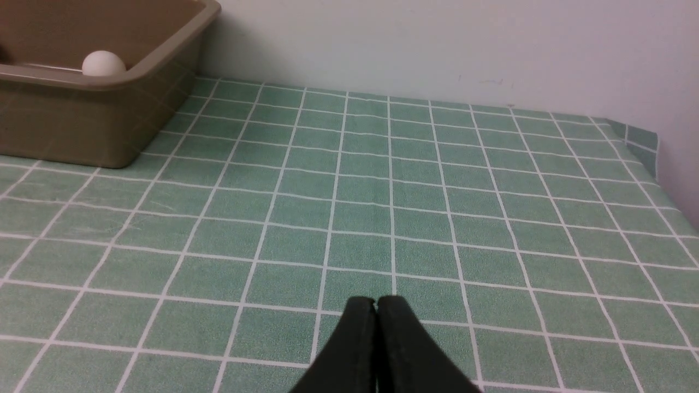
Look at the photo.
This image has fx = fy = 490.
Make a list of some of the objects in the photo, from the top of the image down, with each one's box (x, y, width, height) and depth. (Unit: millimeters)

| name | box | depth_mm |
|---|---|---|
| brown plastic bin | [0, 0, 221, 168] | 358 |
| white ball | [82, 51, 44, 25] | 486 |

